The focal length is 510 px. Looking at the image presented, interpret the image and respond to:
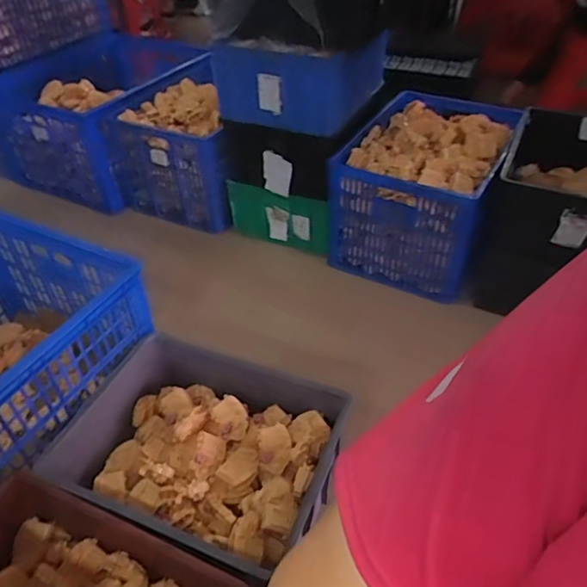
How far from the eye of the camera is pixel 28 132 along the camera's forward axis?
6.653 ft

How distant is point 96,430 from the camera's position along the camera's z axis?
45.73 inches

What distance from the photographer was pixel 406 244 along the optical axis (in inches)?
63.64

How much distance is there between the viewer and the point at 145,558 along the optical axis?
36.22 inches

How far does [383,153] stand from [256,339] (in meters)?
0.718

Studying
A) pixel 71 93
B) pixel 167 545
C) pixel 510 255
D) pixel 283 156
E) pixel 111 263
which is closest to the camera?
pixel 167 545

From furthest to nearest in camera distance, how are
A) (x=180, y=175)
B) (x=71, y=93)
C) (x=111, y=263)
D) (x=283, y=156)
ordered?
(x=71, y=93) > (x=180, y=175) > (x=283, y=156) > (x=111, y=263)

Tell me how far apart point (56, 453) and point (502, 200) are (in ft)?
4.129

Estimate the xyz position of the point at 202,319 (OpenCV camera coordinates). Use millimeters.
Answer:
(-286, 83, 1617)

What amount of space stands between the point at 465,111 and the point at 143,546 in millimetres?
1875

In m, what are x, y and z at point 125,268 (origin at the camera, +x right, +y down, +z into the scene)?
(-0.378, -0.057, 1.154)

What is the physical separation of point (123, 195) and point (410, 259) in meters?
1.160

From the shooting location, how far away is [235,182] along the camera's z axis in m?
1.790

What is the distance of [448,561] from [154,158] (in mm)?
1831

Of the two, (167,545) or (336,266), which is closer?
(167,545)

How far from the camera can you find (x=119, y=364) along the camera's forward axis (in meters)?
1.203

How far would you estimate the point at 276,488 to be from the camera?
3.252ft

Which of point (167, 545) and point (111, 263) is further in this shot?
point (111, 263)

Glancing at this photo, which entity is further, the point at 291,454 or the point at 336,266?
the point at 336,266

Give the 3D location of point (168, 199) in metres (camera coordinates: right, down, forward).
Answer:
(-0.481, -0.362, 1.971)

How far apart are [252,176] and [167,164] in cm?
33.7

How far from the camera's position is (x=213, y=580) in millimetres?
844

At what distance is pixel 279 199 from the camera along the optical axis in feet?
5.813
